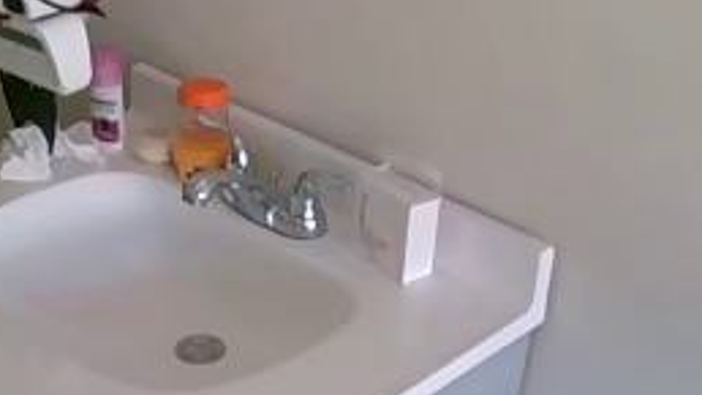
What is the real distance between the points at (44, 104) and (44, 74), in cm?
6.3
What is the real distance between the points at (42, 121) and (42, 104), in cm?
2.0
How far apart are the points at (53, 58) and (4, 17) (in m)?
0.079
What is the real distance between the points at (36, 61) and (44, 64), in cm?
1.5
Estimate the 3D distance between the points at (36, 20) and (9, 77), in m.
0.128
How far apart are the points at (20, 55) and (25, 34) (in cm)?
2.9
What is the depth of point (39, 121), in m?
1.145
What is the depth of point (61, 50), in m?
1.049
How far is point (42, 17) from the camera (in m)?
1.036
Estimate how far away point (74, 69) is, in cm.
106.6
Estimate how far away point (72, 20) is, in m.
1.054
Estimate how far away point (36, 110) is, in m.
1.139
